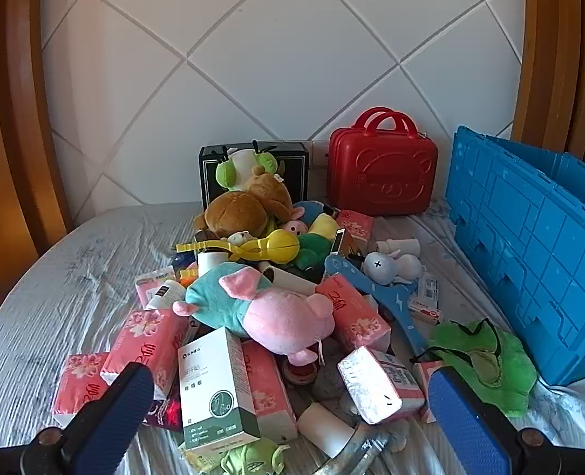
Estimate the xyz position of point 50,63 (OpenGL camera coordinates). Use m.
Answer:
(-0.689, 0.529, -0.673)

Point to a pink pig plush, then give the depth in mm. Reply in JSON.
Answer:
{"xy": [284, 322], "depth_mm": 331}

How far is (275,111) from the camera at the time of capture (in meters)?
0.87

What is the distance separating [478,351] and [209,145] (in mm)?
820

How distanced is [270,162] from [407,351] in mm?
489

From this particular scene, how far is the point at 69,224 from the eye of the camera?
2.820 ft

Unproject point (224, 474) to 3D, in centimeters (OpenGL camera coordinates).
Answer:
(-7.4, -25.7, -29.0)

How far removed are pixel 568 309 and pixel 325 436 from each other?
0.37 m

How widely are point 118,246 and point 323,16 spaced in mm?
797

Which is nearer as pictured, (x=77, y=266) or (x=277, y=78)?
(x=77, y=266)

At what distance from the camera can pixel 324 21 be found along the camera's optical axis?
750 mm

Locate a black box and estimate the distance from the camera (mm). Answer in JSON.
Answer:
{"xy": [296, 169], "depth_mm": 826}

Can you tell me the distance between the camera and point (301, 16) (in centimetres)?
73.8

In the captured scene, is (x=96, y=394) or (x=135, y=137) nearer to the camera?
(x=96, y=394)

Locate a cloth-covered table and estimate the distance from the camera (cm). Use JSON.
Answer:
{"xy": [35, 316], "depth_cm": 51.5}

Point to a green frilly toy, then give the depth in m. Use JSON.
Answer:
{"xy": [489, 365], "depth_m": 0.445}

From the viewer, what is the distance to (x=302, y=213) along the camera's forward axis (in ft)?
2.25

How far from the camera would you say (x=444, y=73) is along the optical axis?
2.755ft

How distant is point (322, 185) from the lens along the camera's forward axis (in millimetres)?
977

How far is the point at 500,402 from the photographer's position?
1.248 feet

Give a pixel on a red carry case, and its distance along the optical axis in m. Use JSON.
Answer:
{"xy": [381, 165], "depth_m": 0.798}

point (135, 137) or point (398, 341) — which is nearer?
point (398, 341)
